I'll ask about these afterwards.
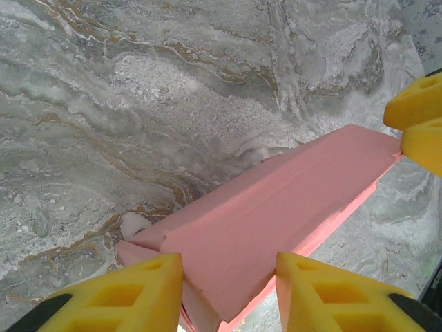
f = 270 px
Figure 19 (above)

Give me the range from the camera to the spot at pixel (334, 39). 366 mm
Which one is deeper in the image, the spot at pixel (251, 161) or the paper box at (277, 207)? the spot at pixel (251, 161)
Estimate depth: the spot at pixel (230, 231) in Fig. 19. 110 mm
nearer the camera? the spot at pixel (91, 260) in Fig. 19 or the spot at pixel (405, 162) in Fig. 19 the spot at pixel (91, 260) in Fig. 19
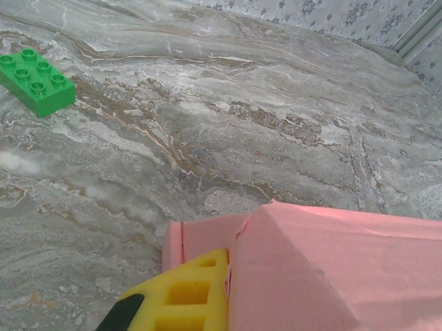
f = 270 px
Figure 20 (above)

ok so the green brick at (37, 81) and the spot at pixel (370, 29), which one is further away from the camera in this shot the spot at pixel (370, 29)
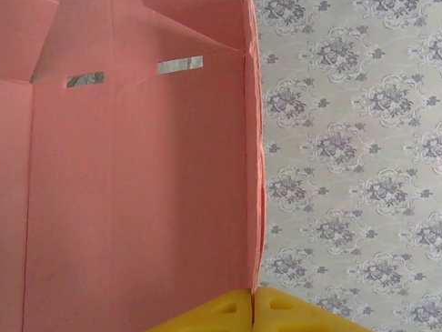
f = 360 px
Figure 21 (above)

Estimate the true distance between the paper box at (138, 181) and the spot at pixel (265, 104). 347 mm
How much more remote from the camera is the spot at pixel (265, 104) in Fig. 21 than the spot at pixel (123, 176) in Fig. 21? 321 mm
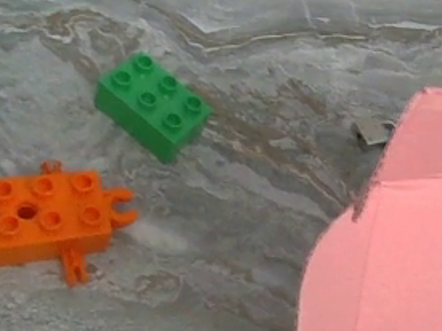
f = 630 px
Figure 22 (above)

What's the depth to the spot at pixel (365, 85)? 406 mm
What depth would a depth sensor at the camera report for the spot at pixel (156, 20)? 380 mm
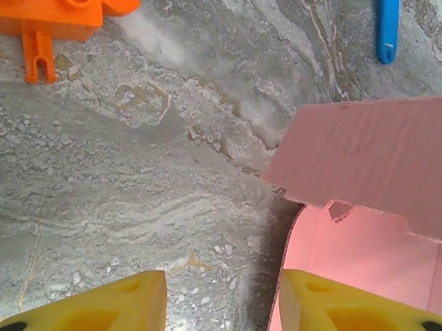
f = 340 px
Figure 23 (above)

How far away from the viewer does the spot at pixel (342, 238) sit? 189 mm
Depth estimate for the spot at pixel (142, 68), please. 127 mm
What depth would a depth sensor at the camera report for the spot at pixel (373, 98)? 219 mm
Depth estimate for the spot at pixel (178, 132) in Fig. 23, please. 138 mm
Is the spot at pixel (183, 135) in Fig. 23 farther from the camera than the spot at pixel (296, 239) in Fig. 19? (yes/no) yes
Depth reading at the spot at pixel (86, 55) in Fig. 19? 198 mm
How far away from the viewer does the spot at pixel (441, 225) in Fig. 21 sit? 434 mm
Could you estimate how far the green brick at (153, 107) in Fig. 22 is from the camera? 317 mm
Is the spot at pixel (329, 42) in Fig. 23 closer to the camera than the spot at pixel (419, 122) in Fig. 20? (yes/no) yes
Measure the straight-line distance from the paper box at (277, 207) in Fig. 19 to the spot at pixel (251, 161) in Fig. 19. 141 mm
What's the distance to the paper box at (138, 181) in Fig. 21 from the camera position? 145 mm
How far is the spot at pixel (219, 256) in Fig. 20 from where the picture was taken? 85 mm
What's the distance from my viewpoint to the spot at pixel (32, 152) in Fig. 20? 190 mm
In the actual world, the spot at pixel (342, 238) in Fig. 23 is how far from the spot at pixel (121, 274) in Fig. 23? 120 mm
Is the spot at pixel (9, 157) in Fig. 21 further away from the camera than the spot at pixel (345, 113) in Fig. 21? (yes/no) no
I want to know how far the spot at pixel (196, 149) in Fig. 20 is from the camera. 245 mm
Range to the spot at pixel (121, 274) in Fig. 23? 127 mm
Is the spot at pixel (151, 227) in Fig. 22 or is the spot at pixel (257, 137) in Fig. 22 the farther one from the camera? the spot at pixel (257, 137) in Fig. 22
